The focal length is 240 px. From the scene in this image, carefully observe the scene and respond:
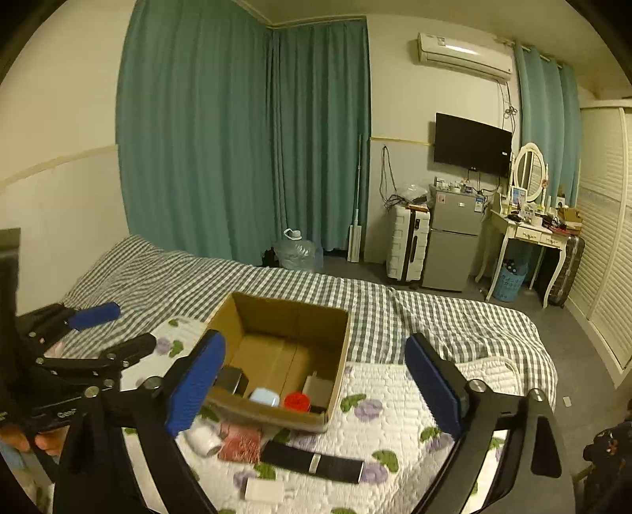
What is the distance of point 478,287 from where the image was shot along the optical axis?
1.846 metres

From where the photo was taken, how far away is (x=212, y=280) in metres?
0.642

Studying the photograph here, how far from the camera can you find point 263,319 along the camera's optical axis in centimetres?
45.5

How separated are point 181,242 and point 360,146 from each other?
1674 mm

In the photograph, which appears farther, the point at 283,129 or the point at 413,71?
the point at 283,129

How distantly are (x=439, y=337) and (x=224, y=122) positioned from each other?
1.767 metres

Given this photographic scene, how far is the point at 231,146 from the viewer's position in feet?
5.118

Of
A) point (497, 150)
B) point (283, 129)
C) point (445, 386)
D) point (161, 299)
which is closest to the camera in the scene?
point (445, 386)

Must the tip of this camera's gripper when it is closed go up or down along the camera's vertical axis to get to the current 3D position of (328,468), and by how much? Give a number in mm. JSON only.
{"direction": "down", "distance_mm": 245}

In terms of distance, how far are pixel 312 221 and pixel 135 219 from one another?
5.560ft

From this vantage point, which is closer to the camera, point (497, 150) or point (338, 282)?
point (338, 282)

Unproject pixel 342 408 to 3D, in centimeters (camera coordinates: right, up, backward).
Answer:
(4.5, -23.9, -35.9)

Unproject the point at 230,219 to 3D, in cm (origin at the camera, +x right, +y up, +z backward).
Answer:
(-63.9, 35.0, -173.9)

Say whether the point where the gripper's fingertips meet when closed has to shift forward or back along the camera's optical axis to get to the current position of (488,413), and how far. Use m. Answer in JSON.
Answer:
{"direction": "back", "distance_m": 0.074}

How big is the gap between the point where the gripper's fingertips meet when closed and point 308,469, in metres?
0.281

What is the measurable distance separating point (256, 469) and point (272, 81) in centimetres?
258.5

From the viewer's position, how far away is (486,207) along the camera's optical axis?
171.1cm

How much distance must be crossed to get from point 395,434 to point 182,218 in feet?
4.742

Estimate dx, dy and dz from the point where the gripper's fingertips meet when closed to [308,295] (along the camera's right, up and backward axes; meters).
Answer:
(-0.019, -0.035, -0.454)

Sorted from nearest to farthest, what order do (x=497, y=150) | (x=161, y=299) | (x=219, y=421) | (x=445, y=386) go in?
(x=445, y=386), (x=219, y=421), (x=161, y=299), (x=497, y=150)

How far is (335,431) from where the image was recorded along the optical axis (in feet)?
1.054

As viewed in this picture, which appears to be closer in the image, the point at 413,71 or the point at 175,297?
the point at 175,297

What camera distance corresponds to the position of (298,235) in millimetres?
1737

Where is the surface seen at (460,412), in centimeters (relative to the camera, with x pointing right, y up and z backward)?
(5.0, -5.0, -6.2)

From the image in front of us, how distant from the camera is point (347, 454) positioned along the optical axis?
0.919 feet

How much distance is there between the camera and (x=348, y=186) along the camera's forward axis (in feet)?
7.118

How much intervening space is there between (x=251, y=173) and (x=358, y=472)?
203.9cm
